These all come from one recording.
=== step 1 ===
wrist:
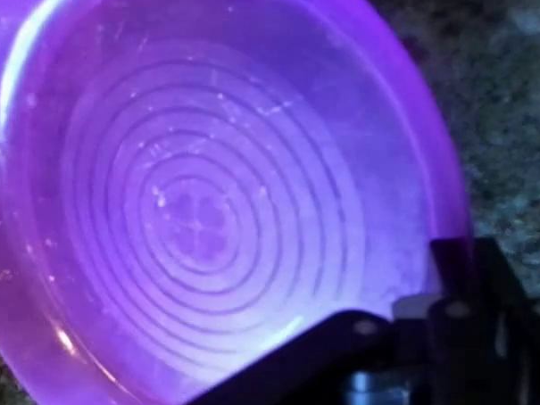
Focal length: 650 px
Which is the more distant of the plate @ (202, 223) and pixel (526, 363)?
The plate @ (202, 223).

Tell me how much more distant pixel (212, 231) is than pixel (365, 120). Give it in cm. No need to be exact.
About 3 centimetres.

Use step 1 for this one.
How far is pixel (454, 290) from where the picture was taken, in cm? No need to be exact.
About 14 centimetres.

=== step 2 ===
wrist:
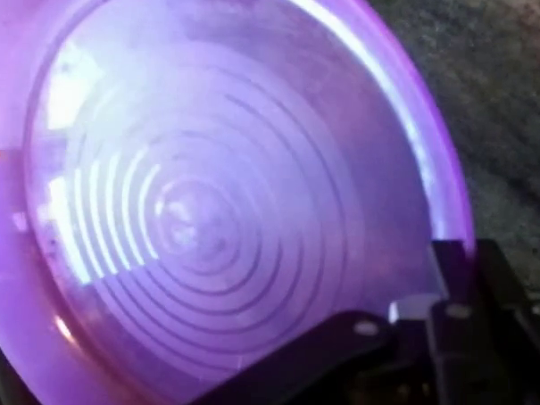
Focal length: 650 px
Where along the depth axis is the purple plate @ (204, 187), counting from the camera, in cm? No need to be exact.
About 21 centimetres.

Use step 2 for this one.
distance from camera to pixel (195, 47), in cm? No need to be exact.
About 19 centimetres.

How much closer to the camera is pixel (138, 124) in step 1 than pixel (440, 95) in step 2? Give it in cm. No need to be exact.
8 centimetres.

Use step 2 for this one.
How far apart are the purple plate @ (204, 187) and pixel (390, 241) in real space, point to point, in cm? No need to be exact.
About 6 centimetres.

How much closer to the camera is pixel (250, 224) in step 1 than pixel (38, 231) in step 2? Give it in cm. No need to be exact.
6 centimetres.

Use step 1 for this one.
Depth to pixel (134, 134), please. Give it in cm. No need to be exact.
About 20 centimetres.

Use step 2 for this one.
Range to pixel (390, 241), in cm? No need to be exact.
About 18 centimetres.

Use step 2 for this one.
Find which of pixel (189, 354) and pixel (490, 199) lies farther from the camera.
Pixel (490, 199).

